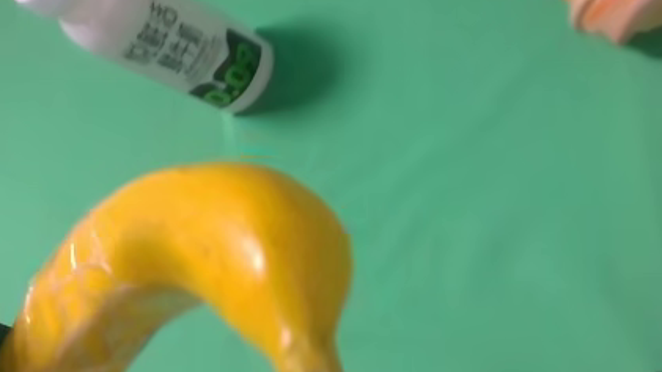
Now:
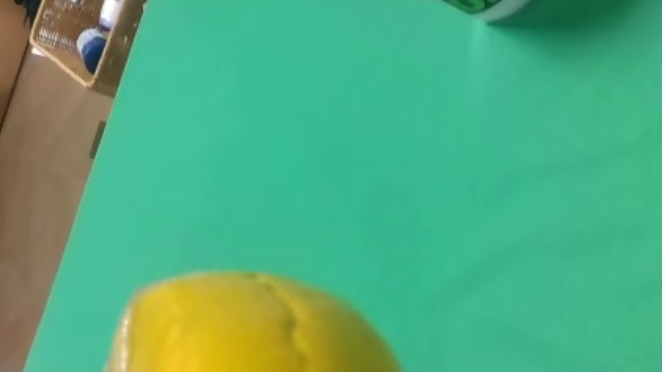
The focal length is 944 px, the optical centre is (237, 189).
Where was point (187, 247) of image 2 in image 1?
hidden
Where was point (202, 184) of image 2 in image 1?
[5, 307]
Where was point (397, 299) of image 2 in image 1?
[204, 337]
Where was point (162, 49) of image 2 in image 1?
out of view
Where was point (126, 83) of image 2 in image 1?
out of view
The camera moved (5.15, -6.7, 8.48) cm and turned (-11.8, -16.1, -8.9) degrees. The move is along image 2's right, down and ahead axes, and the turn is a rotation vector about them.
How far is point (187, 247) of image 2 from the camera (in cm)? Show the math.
Same point in image 1: hidden, so can't triangulate
Depth ≈ 60.3 cm
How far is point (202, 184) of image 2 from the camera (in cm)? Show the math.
Same point in image 1: (5, 307)
Lens distortion: small
With the camera's turn undone = (5, 307) rotated by (11.8, 16.1, 8.9) degrees = (275, 95)
Shift in y = 95 − 184 = -89 px
Pixels from centre = 95 − 189 = -94 px
Depth = (focal length × move down − pixels from centre × move ahead) ÷ shift = (944 × (-6.7) − (-94) × 8.48) ÷ (-89) = (-6324.8 − (-797.12)) ÷ (-89) = -5527.68 ÷ (-89) = 62.1 cm
